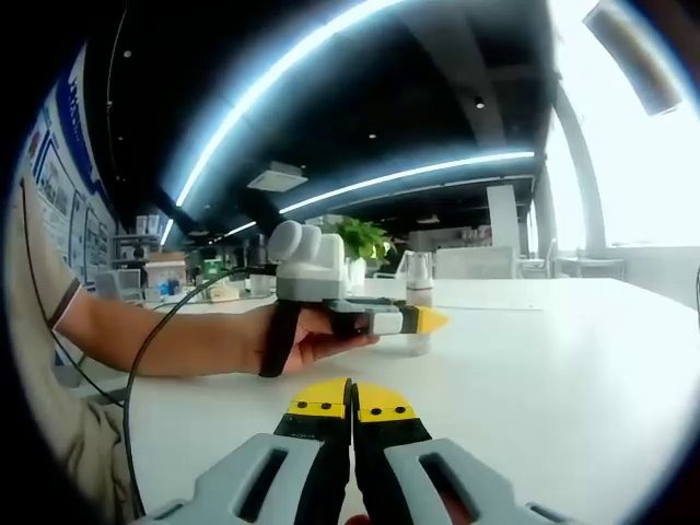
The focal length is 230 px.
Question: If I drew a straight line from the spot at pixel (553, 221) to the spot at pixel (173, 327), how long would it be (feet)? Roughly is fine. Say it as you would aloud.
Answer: Fifteen feet.

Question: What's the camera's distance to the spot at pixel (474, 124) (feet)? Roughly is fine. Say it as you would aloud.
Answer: Eight feet.

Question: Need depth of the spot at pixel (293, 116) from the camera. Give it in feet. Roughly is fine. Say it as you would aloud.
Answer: Eight feet.

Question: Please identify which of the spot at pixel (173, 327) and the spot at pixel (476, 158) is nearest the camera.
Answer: The spot at pixel (173, 327).

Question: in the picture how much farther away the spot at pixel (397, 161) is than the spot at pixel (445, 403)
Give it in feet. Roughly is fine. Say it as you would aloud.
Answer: Eleven feet.

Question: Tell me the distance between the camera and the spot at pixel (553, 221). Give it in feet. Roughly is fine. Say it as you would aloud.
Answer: Nine feet.

